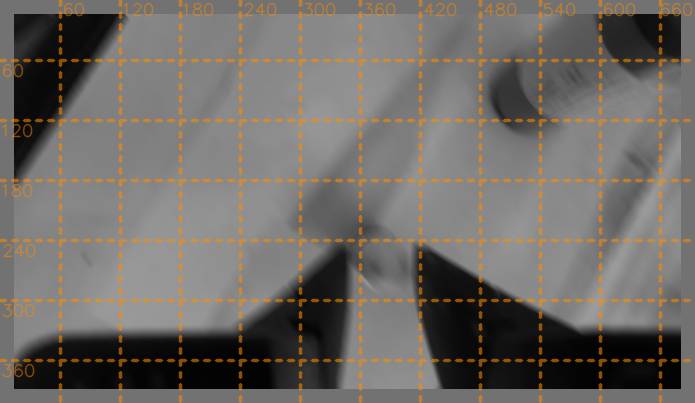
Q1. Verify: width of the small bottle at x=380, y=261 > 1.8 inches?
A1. no

